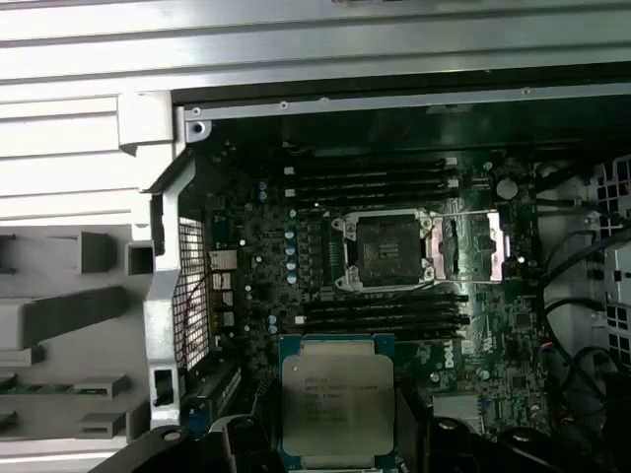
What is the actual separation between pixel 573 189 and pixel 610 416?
0.688ft

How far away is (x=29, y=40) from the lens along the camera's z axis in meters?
0.396

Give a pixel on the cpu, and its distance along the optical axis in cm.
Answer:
[338, 404], 14.7 cm

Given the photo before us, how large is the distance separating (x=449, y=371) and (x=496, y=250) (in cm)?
12.1

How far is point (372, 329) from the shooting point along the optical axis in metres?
0.361

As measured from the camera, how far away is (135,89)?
39.3cm

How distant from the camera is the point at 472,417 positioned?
35.9 centimetres

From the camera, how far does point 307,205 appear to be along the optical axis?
1.204 ft

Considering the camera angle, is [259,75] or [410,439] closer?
[410,439]

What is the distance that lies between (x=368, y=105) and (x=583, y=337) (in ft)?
1.062

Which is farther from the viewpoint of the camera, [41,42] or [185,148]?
[41,42]

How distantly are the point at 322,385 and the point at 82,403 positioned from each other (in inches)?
13.45

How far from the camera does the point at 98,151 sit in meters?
0.392

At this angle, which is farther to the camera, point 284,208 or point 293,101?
point 284,208

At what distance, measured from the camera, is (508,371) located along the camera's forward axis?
363 mm

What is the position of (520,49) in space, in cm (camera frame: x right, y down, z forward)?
(20.7, -19.1, 38.7)

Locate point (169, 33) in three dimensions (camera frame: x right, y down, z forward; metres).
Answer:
(-0.147, -0.210, 0.394)

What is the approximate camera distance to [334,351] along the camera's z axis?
150 mm
